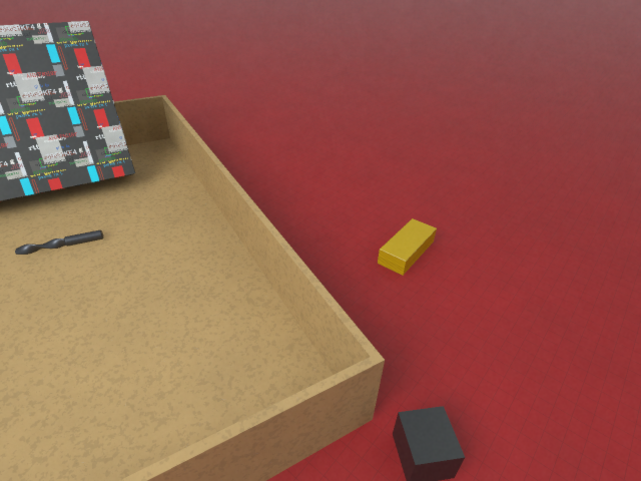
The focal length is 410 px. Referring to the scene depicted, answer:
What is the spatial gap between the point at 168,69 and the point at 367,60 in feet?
1.834

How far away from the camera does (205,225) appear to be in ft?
1.666

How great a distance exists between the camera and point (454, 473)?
278mm

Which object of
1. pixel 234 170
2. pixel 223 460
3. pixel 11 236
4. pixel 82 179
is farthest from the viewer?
pixel 234 170

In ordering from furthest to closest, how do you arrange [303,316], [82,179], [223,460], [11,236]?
1. [82,179]
2. [11,236]
3. [303,316]
4. [223,460]

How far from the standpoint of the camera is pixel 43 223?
500mm

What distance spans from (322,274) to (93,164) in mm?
339

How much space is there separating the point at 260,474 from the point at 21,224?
43.4cm

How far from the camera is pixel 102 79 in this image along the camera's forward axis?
20.74 inches

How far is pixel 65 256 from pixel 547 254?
559mm

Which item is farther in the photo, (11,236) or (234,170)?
(234,170)

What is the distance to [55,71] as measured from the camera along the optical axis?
0.503m

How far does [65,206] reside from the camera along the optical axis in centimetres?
53.2

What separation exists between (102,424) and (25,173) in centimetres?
35.7

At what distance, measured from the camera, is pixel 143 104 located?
26.07 inches

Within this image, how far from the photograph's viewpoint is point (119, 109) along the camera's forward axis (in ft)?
2.127

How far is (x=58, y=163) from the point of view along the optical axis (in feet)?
1.689

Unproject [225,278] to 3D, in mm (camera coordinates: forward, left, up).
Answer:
(433, 101, -40)

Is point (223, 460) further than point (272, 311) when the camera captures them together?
No

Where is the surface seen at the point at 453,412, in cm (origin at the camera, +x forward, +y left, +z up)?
(32.3, -10.5, -13.6)

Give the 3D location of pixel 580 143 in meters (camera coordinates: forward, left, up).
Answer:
(0.759, -0.485, 0.180)

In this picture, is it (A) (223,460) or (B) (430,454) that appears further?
(B) (430,454)

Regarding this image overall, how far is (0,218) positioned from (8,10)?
172.5cm
